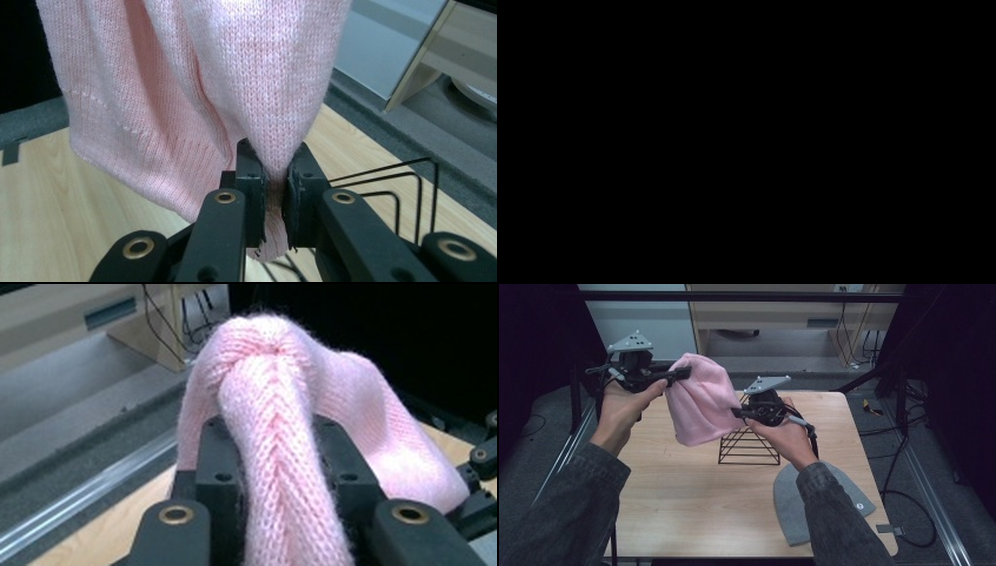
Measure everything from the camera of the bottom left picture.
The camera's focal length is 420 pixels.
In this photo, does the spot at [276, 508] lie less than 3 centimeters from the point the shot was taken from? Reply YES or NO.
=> NO
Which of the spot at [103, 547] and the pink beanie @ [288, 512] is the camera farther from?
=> spot at [103, 547]
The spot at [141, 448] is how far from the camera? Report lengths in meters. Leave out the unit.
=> 1.486
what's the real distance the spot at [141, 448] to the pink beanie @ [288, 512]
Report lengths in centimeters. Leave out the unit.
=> 146.3
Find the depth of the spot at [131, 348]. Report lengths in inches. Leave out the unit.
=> 79.1
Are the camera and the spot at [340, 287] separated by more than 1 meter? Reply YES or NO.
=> YES
